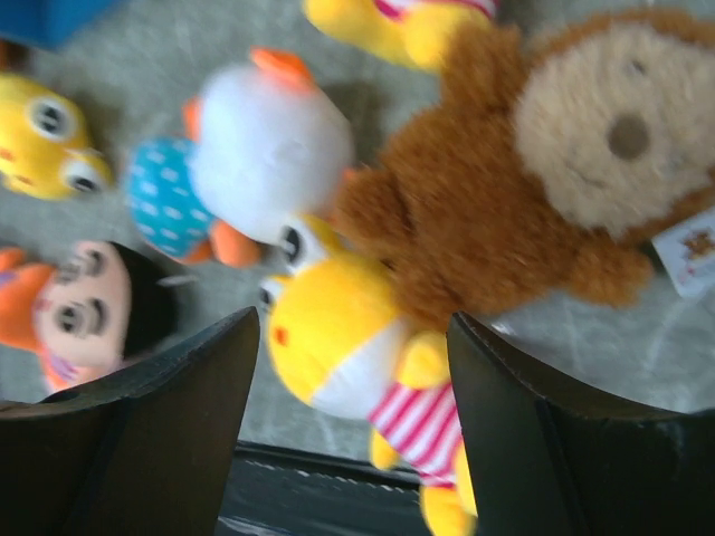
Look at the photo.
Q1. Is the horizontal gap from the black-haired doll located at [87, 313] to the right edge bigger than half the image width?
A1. yes

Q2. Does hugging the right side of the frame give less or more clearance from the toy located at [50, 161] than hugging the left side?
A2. more

